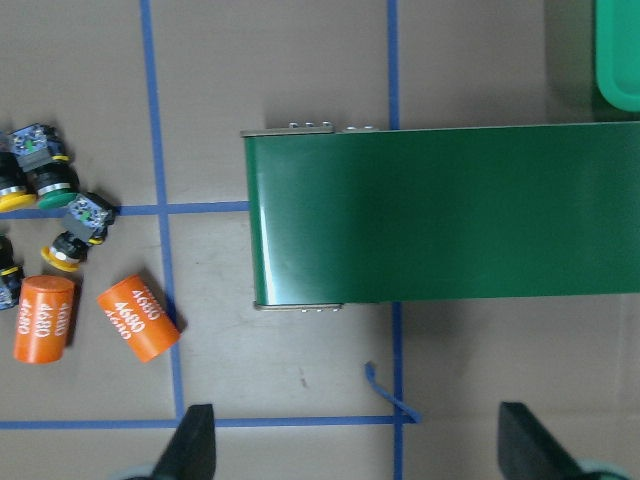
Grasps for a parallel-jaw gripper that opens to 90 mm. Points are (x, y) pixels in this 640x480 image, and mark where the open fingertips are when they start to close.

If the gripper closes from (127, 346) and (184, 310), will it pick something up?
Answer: Yes

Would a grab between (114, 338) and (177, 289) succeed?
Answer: Yes

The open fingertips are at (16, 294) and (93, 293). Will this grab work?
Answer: Yes

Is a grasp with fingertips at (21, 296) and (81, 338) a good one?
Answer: Yes

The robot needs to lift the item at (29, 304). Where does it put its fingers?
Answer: [[10, 328], [88, 344]]

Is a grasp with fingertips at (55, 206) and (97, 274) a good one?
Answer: No

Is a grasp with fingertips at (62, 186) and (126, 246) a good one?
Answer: No

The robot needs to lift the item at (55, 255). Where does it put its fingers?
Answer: [[46, 224], [118, 257]]

